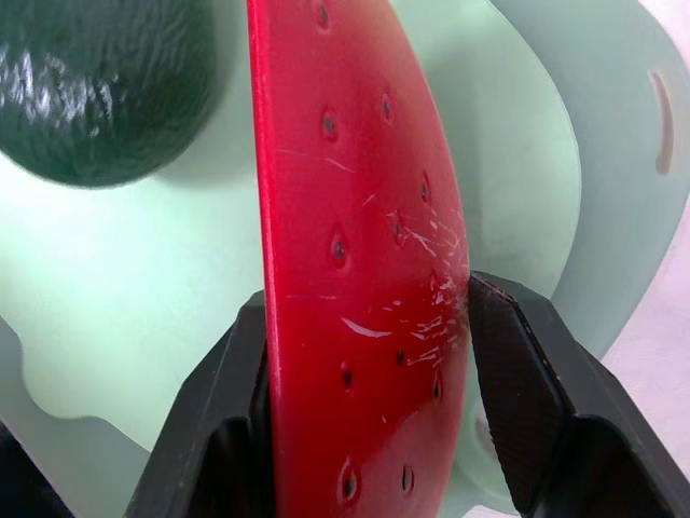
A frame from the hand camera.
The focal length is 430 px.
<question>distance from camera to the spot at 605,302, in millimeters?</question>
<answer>approximately 108 millimeters</answer>
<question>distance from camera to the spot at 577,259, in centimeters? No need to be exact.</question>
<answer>approximately 11 centimeters</answer>
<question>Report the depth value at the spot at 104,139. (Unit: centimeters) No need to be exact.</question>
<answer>approximately 9 centimeters</answer>
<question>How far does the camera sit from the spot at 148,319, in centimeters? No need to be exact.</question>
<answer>approximately 13 centimeters</answer>
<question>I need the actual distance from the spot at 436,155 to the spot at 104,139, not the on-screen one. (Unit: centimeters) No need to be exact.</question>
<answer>approximately 7 centimeters</answer>
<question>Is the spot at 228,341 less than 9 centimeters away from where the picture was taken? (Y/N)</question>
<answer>Y</answer>
